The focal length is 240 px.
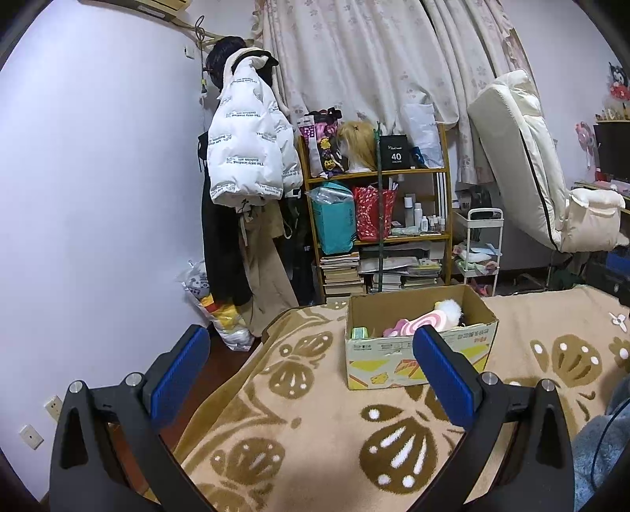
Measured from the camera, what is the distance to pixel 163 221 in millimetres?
967

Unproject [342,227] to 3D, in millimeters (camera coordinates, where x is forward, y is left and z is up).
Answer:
(1097, -142, 134)

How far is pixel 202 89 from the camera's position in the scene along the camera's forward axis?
1.11 m

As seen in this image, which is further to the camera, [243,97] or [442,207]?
[442,207]

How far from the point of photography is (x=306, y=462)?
9.57 inches

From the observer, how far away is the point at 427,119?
0.92m

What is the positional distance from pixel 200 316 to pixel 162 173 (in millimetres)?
757

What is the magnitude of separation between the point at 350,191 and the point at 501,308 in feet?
2.66

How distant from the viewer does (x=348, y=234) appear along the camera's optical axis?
3.674 feet

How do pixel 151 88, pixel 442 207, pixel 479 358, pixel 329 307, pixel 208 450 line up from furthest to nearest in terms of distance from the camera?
pixel 442 207, pixel 151 88, pixel 329 307, pixel 479 358, pixel 208 450

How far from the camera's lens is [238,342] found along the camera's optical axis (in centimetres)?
115.2

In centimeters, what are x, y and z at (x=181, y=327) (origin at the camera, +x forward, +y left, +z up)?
(104.6, 64.5, -35.1)

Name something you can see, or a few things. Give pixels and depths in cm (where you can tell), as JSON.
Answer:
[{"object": "wooden shelf", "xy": [408, 239], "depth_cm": 110.0}, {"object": "pink swirl plush", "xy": [423, 321]}, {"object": "white fluffy toy", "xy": [450, 308]}, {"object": "cardboard box", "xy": [387, 360], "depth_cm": 31.9}, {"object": "white folded mattress", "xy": [531, 166]}, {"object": "blue-grey fabric", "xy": [605, 447]}]

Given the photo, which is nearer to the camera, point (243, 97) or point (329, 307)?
point (329, 307)

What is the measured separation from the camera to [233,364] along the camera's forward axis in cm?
108.6

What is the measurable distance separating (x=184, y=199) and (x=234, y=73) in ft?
2.18

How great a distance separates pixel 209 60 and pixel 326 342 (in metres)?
1.46

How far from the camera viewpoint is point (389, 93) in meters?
1.01
